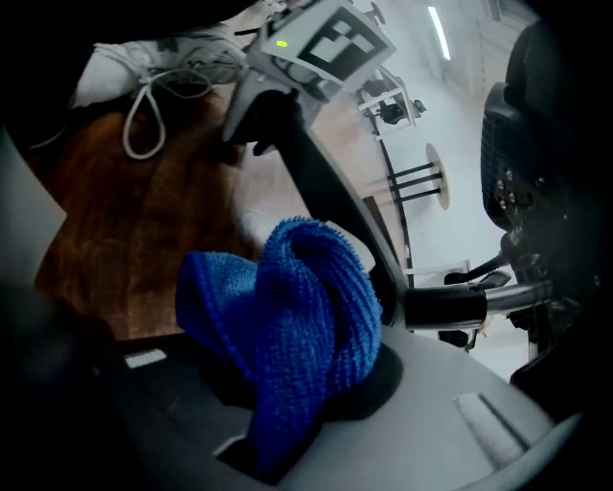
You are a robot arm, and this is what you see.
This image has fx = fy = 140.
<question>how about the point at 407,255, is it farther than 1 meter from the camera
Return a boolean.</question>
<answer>true</answer>
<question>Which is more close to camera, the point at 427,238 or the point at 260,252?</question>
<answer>point at 260,252</answer>
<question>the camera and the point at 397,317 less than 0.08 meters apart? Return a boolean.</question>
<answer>false</answer>
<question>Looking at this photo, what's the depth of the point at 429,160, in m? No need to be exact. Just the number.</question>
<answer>1.6</answer>
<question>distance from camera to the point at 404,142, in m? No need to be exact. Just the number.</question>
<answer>1.9</answer>
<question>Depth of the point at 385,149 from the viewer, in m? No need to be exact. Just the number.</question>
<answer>2.2</answer>
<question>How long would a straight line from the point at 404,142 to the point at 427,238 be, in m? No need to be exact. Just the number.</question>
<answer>1.7</answer>
